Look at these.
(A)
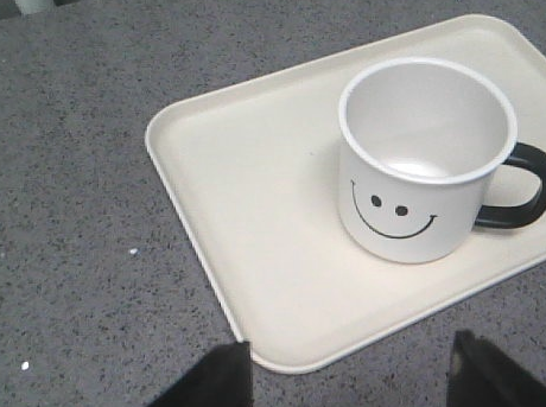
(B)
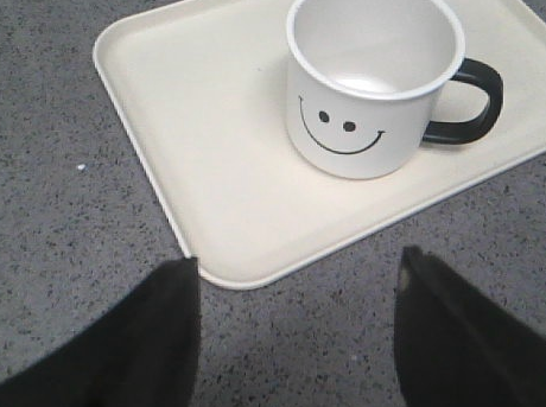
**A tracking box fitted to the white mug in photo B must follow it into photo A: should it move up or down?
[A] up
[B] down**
[B] down

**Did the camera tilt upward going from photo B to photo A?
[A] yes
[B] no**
[A] yes

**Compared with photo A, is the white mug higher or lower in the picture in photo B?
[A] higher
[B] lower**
[A] higher

